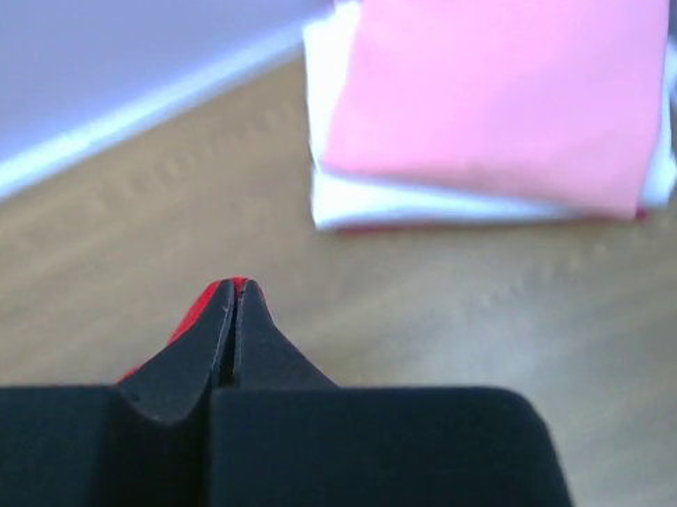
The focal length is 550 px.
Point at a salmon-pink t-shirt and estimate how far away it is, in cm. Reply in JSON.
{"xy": [500, 52], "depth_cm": 40.6}
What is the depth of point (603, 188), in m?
0.370
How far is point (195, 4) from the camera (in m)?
0.497
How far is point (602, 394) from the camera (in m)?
0.387
